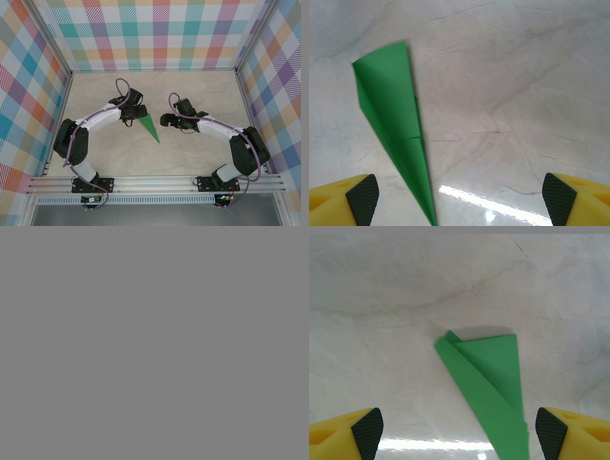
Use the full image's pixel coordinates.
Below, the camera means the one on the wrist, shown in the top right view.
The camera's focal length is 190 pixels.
Check whether the green paper located at (393, 123) lies right of the TCP. Write 1 for yes and 0 for no.
0
Estimate depth: the green paper located at (393, 123). A rough figure will do. Say it as you would aloud.
Twenty-one centimetres.
